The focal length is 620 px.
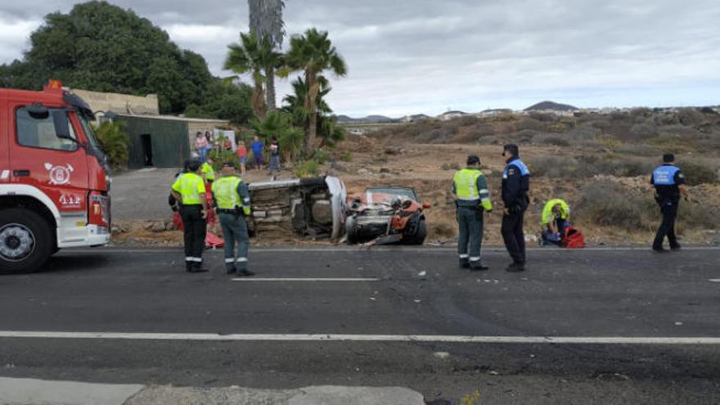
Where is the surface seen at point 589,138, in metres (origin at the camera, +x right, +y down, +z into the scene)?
(18.24, -5.07, 49.16)

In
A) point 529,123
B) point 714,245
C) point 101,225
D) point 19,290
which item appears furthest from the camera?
point 529,123

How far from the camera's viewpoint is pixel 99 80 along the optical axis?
39469 millimetres

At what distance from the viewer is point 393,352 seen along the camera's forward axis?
5.45 metres

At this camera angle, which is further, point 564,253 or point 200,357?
point 564,253

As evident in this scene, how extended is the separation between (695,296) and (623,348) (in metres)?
2.59

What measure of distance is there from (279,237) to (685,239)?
9.51 m

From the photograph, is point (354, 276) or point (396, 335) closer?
point (396, 335)

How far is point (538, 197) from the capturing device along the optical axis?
20.6m

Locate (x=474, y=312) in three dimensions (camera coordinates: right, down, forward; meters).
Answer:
(1.25, 1.21, 6.79)

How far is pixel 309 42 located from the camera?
24766 millimetres

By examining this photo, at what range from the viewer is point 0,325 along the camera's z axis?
6496 millimetres

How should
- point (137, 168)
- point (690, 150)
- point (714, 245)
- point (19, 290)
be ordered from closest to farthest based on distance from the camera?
point (19, 290) → point (714, 245) → point (137, 168) → point (690, 150)

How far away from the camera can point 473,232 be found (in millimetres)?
9148

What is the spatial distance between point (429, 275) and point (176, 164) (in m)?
20.7

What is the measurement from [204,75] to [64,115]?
37633mm

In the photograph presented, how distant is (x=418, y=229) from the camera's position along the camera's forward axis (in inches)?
496

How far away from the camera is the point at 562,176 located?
25125 millimetres

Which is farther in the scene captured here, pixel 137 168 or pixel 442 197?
pixel 137 168

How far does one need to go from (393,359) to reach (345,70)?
21.5m

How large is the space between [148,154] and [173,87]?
15562 mm

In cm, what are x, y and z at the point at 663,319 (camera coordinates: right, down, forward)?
(317, 122, 646)

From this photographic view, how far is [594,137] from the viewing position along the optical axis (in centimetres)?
4919
